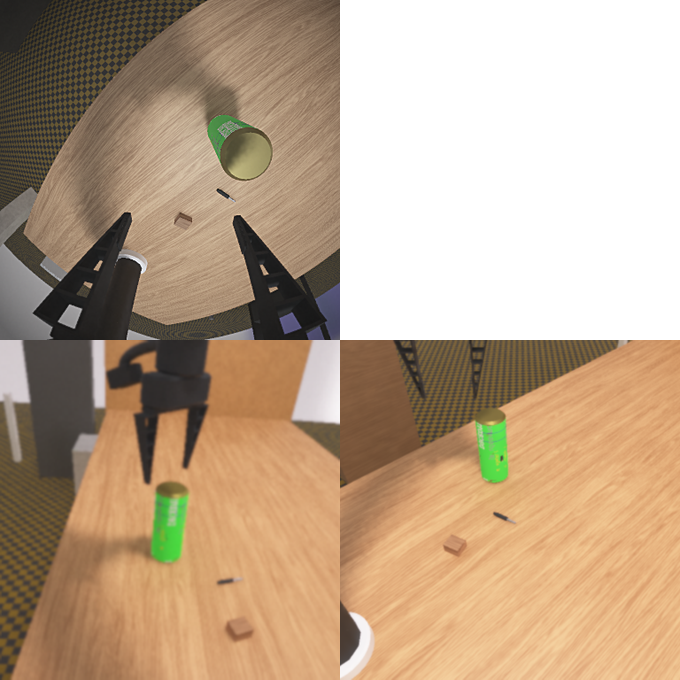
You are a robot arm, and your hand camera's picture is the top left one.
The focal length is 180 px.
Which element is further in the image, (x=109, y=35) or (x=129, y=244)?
(x=109, y=35)

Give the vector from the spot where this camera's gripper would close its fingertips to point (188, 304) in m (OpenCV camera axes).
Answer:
(0.047, 0.457, 0.389)

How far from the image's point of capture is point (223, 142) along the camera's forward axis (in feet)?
0.487

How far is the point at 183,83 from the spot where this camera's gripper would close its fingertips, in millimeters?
212

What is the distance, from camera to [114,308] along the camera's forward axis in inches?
10.03

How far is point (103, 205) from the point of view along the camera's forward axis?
0.356 m

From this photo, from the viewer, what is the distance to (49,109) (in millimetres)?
1193

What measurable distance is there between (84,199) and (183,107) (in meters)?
0.283

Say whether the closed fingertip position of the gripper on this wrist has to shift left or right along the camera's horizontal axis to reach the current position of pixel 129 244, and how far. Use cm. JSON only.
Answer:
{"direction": "left", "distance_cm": 10.9}

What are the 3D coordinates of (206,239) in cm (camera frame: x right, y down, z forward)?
(8.0, 15.5, 36.2)

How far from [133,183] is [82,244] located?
0.915ft

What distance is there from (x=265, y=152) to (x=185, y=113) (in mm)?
157

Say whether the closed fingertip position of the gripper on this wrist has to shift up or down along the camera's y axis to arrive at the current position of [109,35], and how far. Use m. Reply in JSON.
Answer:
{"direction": "up", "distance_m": 0.980}

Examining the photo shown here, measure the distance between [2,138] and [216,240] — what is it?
2.379 meters

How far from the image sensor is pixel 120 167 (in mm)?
316

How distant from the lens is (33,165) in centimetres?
143.7

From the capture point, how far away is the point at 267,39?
0.645ft

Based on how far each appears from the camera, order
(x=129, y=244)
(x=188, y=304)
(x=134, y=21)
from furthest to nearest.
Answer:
(x=134, y=21) → (x=188, y=304) → (x=129, y=244)

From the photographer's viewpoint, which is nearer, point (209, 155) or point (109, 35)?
point (209, 155)

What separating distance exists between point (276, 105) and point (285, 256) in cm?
40.3

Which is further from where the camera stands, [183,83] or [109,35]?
[109,35]

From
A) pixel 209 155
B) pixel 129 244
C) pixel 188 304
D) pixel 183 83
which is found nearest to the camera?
pixel 183 83

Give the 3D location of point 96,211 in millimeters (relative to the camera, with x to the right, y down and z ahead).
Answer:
(-166, 94, 366)

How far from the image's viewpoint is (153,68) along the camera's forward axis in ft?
0.796

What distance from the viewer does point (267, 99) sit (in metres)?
0.238

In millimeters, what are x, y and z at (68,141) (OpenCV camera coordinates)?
(-203, -57, 307)

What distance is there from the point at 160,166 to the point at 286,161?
9.20 inches
